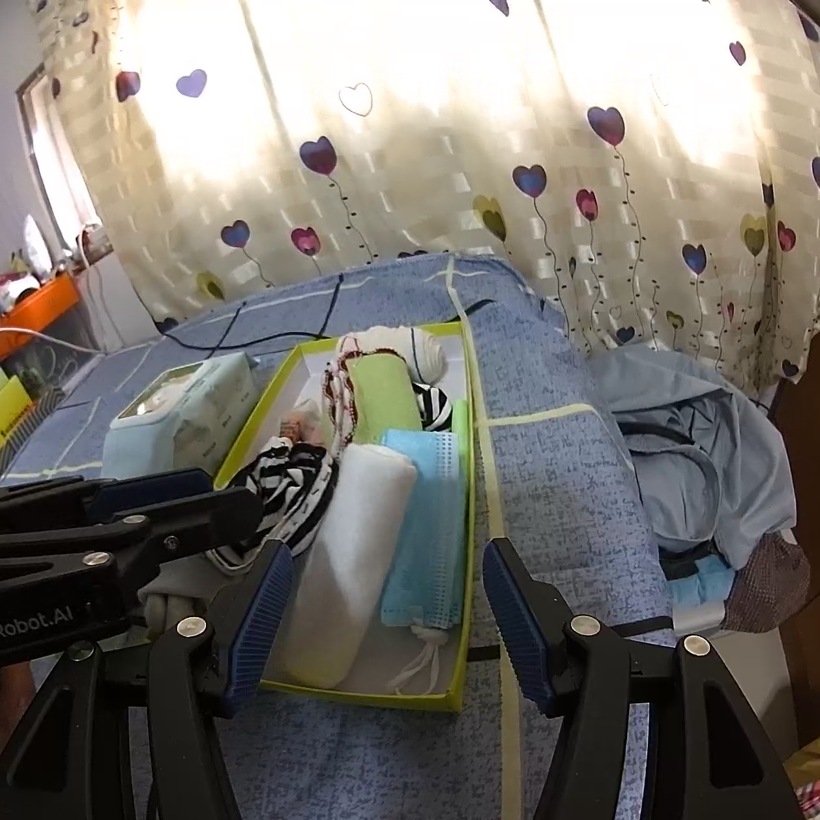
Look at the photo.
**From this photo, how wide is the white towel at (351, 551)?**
Roughly 0.030 m.

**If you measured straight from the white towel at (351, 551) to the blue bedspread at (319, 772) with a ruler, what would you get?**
Roughly 0.103 m.

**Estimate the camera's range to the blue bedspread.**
Roughly 0.126 m.

